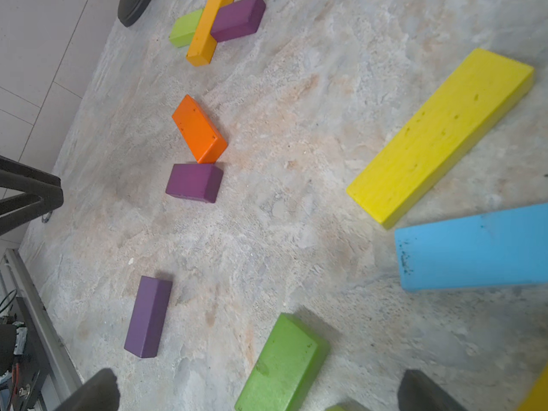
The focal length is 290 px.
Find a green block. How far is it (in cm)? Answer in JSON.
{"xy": [295, 350], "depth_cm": 16.2}
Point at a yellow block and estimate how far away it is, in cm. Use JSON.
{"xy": [489, 82], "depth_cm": 13.7}
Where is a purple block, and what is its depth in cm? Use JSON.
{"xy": [237, 19], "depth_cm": 28.9}
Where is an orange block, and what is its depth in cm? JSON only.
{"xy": [203, 138], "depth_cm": 26.9}
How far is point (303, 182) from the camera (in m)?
0.205
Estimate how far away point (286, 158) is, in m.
0.220
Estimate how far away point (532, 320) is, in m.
0.116
